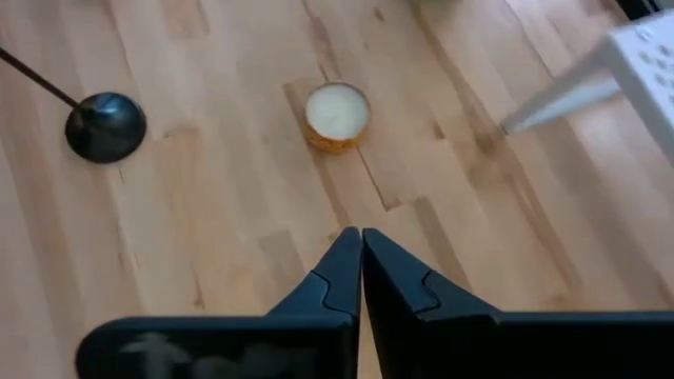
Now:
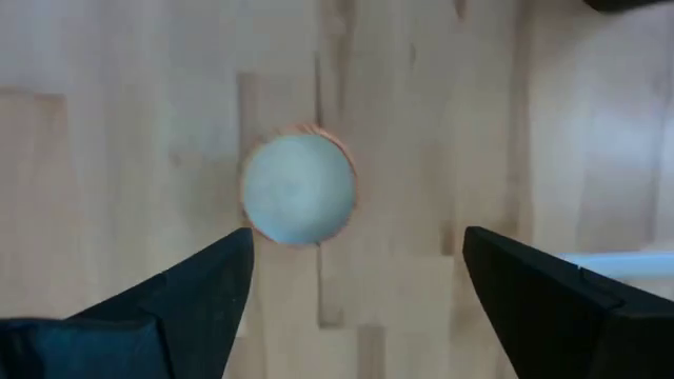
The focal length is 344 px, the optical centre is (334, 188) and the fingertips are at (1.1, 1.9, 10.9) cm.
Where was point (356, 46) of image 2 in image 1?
[337, 52]
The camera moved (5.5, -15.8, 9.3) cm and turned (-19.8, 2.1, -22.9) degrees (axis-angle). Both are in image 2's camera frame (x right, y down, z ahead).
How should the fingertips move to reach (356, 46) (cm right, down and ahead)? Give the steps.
Same point in image 1: (337, 52)
Lens distortion: small
Corrected for the turn = (337, 52) rotated by (19.8, -2.1, 22.9) degrees = (416, -97)
Parallax in y = -97 - 46 = -143 px
Pixels from centre = -97 - 188 = -285 px
Depth = (focal length * move down - pixels from centre * move ahead) / parallax = (344 * (-15.8) - (-285) * 9.3) / (-143) = (-5435.2 - (-2650.5)) / (-143) = -2784.7 / (-143) = 19.5 cm
Right of the camera = (x - centre x) * depth / focal length = (356 - 334) * 19.5 / 344 = 1.2 cm
Down from the camera = (y - centre y) * depth / focal length = (46 - 188) * 19.5 / 344 = -8.0 cm
From the fingertips = (right, down, depth) - fingertips = (1.2, -8.0, 19.5) - (1.1, 1.9, 10.9) = (0.1, -9.9, 8.6) cm
If I closed now, would that point be between the fingertips? no
